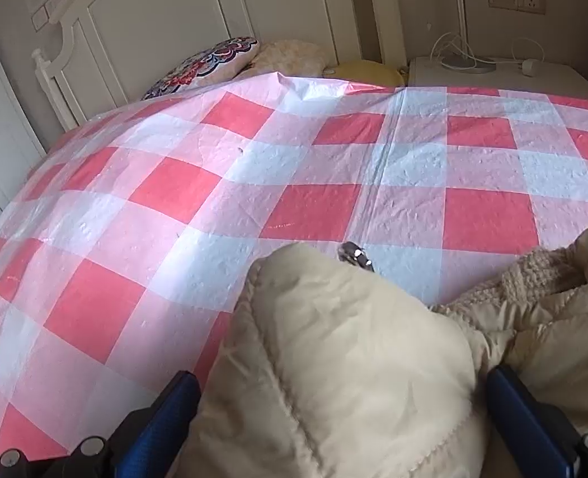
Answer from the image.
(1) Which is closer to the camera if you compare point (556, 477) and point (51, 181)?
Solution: point (556, 477)
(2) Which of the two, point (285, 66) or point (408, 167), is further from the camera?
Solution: point (285, 66)
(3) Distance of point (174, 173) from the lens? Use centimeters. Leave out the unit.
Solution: 26.6
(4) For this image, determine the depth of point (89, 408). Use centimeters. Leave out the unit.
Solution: 15.0
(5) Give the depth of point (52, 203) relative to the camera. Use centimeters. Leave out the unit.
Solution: 26.4
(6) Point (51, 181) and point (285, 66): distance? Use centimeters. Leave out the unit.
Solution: 64.8
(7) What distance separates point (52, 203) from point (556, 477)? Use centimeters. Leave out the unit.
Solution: 37.1
